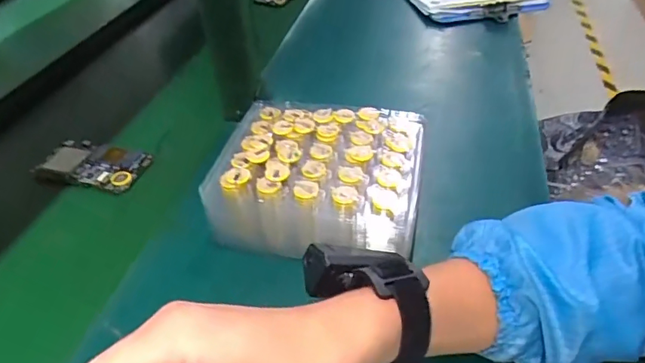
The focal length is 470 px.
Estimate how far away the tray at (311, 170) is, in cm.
42.0
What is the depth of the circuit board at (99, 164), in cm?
52.8
